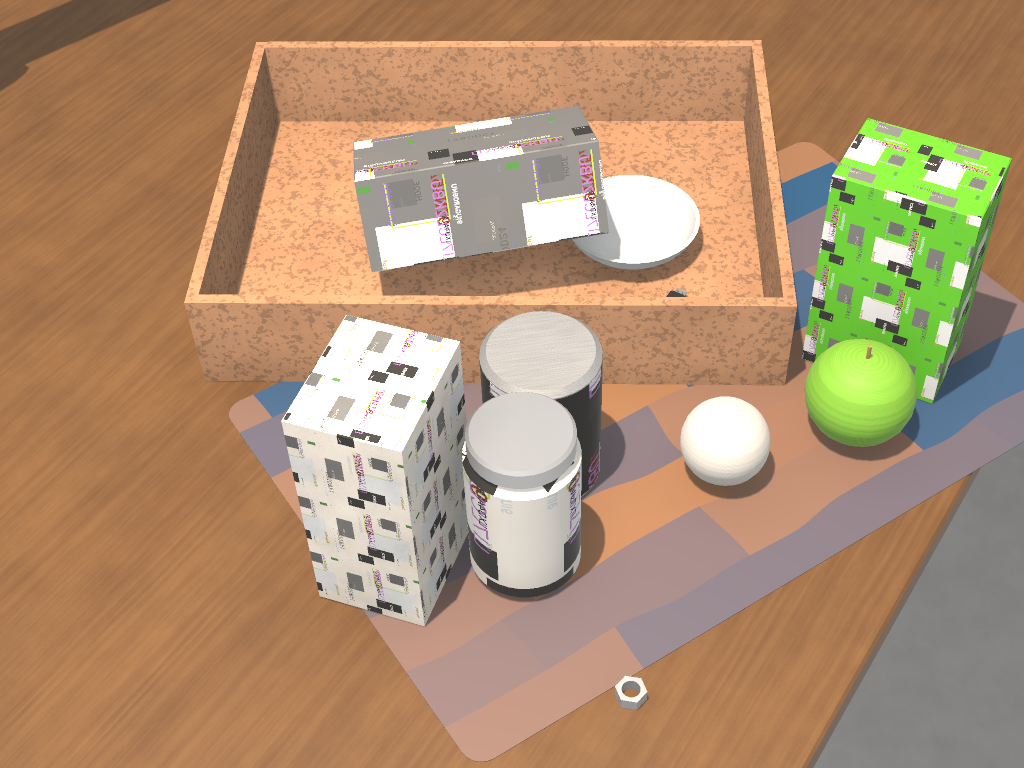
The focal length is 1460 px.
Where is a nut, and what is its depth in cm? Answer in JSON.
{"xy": [631, 684], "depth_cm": 83.6}
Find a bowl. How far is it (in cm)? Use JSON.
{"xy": [642, 223], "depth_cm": 110.4}
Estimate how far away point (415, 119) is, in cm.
120.5
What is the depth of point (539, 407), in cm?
82.9
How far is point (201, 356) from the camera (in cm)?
99.8
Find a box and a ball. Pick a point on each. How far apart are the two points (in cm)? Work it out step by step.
Box: pixel (479, 188), depth ≈ 99.3 cm
Ball: pixel (725, 441), depth ≈ 89.8 cm
Offset across the image ≈ 22.8 cm
Depth offset = 99.3 - 89.8 = 9.5 cm
Total distance = sqrt(offset across the image^2 + depth offset^2) = sqrt(22.8^2 + 9.5^2) = 24.7 cm
